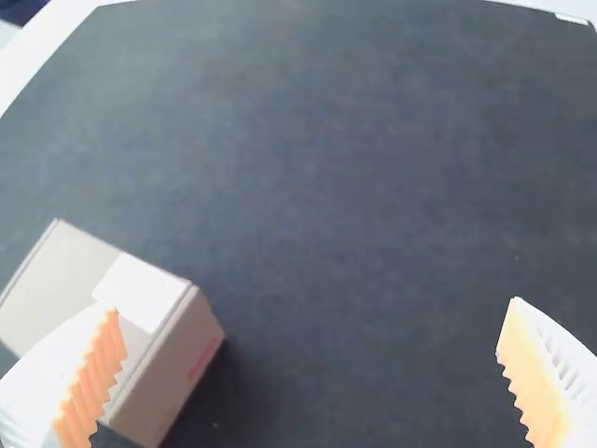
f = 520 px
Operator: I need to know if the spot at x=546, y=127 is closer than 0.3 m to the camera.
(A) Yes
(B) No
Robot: (B) No
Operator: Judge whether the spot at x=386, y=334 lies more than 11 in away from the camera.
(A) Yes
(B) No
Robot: (A) Yes
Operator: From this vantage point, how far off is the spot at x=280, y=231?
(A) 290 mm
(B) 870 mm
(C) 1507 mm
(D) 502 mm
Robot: (D) 502 mm
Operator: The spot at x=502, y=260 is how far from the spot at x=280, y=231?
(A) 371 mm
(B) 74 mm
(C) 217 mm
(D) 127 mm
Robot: (C) 217 mm
